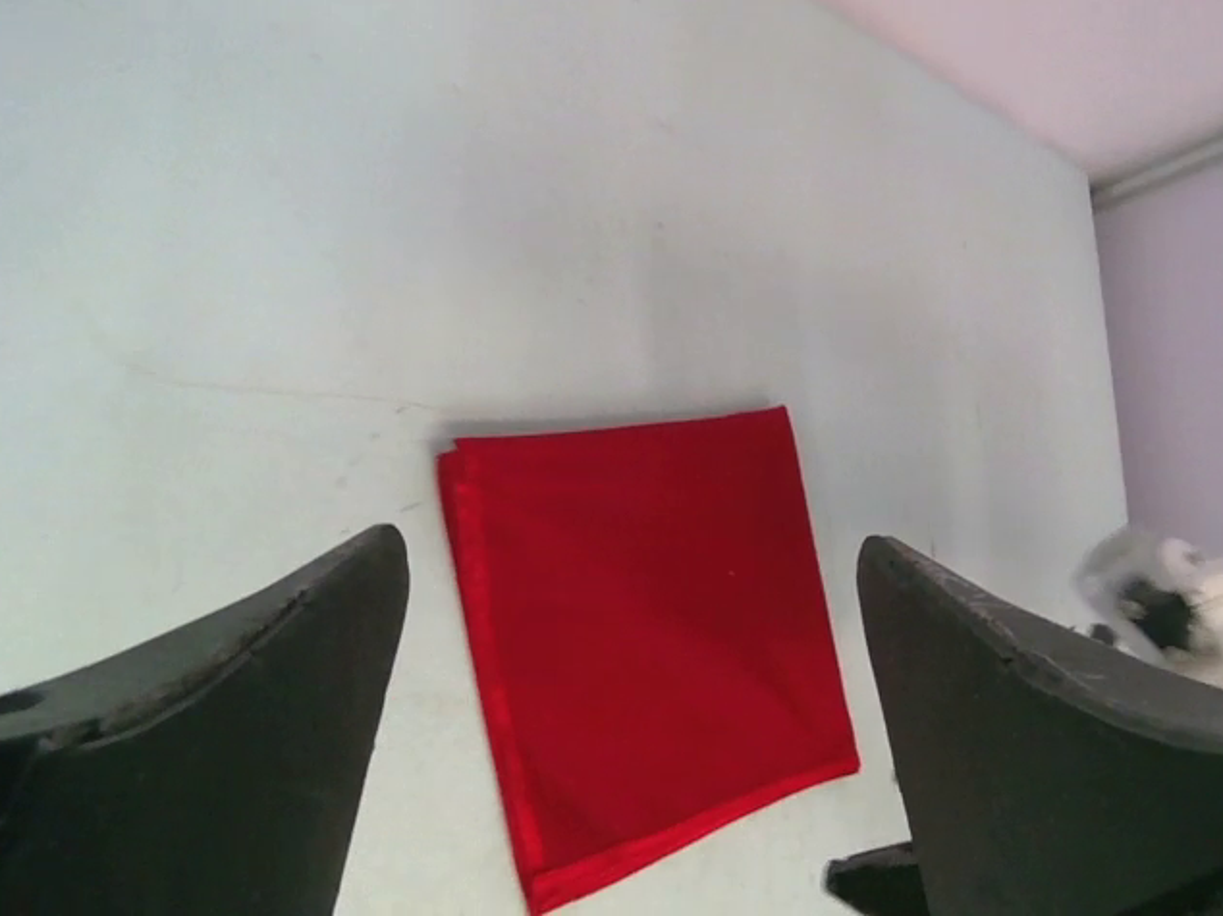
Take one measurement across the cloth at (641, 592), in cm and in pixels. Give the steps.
Actual size: about 23.4 cm
Edge pixels: (609, 431), (692, 842)
Size in pixels = sqrt((692 - 609)^2 + (842 - 431)^2) = 419 px
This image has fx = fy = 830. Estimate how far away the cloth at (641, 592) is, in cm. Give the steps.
Distance = focal length * actual size / size in pixels = 830 * 23.4 / 419 = 46.4 cm
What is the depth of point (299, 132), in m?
0.40
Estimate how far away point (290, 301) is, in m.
0.39
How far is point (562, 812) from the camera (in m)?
0.42
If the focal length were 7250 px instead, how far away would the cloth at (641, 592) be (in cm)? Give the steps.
Distance = focal length * actual size / size in pixels = 7250 * 23.4 / 419 = 404.9 cm
